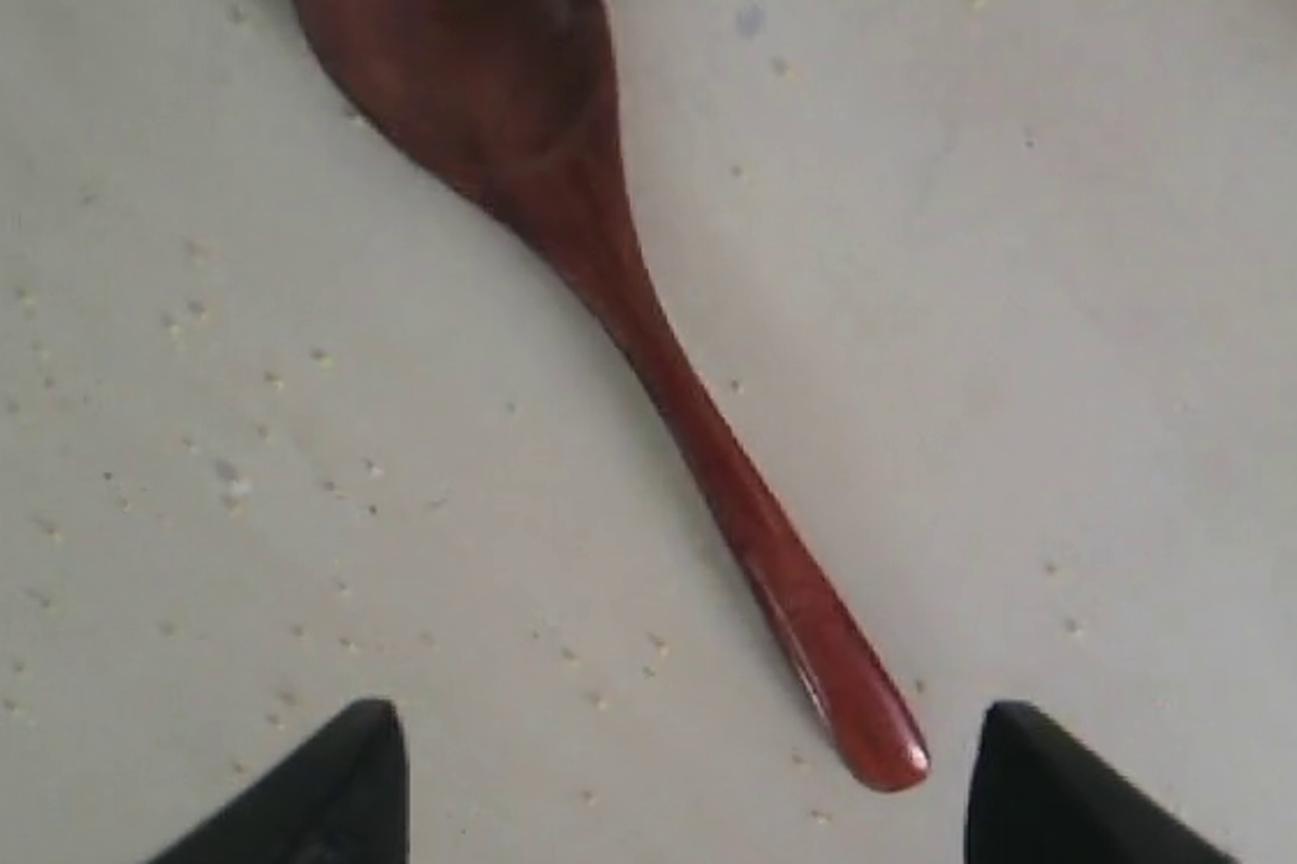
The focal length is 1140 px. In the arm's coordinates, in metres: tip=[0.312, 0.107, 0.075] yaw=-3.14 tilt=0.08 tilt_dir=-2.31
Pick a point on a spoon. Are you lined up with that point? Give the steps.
Spoon: at (482, 70)
Going straight down, the gripper lands at: (667, 523)
Offset right in the image ≈ -0.029 m
Offset up in the image ≈ 0.073 m
Image right, in the arm's axes = (cos(yaw), sin(yaw)) = (cos(-3.14), sin(-3.14)) = (-1.000, -0.002)
Image up, in the arm's axes = (-sin(yaw), cos(yaw)) = (0.002, -1.000)
Move = offset right × image right + offset up × image up = -0.029 × (-1.000, -0.002) + 0.073 × (0.002, -1.000) = (0.029, -0.073) m
Target = tip + move = (0.312, 0.107) + (0.029, -0.073) = (0.341, 0.034) m
Length of the move = √(0.029² + (-0.073)²) = 0.079 m
Lined up (within 0.02 m)? 0.079 ≥ 0.02, so no
